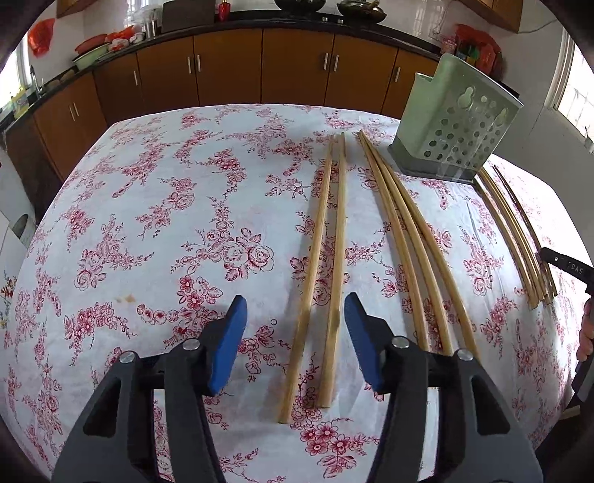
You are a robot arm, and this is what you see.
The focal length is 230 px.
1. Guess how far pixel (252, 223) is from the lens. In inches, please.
6.4 in
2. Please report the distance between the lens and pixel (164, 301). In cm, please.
12.2 cm
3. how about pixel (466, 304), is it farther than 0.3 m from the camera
nope
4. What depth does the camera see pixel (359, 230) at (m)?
0.169 m
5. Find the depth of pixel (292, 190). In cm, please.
18.6 cm
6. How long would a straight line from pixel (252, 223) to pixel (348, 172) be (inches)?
4.2 in
